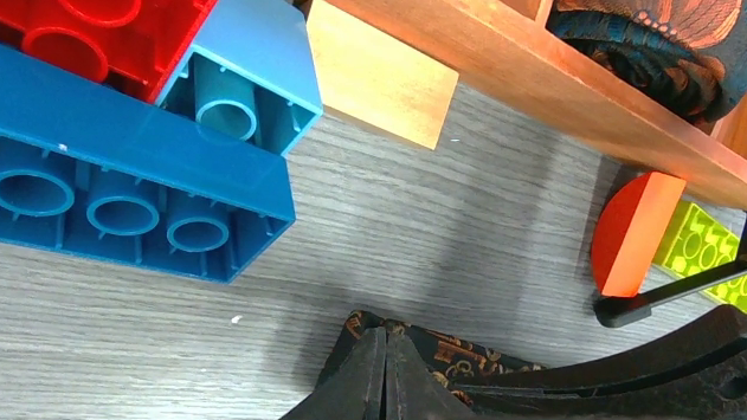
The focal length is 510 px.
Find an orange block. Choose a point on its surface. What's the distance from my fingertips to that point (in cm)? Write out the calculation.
Where the fingertips would meet: pixel (381, 341), depth ≈ 14.9 cm
Orange block: pixel (637, 212), depth ≈ 20.8 cm
Ahead = object depth − fingertip depth = 20.8 − 14.9 = 5.9 cm
Right of the fingertips ≈ 10.3 cm
Down from the fingertips ≈ -4.5 cm
Distance = √(ahead² + right² + down²) = √(5.9² + 10.3² + (-4.5)²) = 12.7 cm
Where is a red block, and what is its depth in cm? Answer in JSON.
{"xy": [114, 37], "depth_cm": 9.5}
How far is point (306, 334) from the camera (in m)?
0.172
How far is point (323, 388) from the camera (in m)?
0.096
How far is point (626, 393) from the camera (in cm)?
13.8
